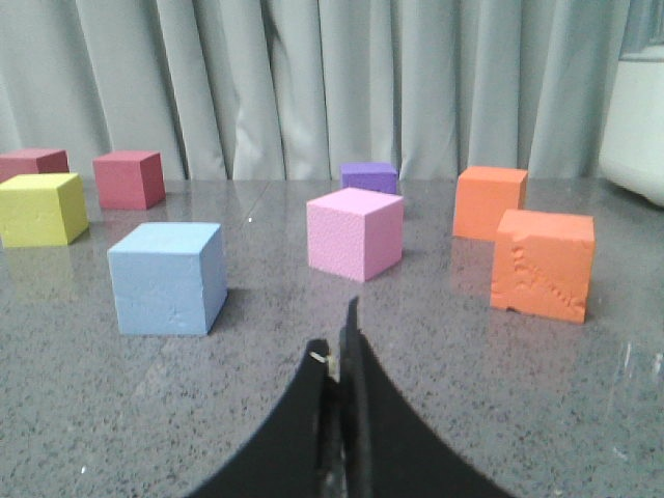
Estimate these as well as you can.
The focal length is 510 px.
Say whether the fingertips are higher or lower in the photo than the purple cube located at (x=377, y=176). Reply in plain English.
The fingertips are lower in the photo.

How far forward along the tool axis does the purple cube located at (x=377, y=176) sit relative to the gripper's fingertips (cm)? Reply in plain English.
Along the tool axis, the purple cube located at (x=377, y=176) sits beyond the tool tip by 43.5 cm.

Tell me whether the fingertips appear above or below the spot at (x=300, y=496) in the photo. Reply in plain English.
The fingertips appear above the spot at (x=300, y=496) in the photo.

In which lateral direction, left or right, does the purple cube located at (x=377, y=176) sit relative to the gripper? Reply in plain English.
The side of the gripper that the purple cube located at (x=377, y=176) is on is the right.

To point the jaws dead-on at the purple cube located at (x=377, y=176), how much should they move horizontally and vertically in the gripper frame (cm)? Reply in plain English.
The in-plane displacement from the gripper axis to the purple cube located at (x=377, y=176) amounts to 4.5 cm right and 6.0 cm down.

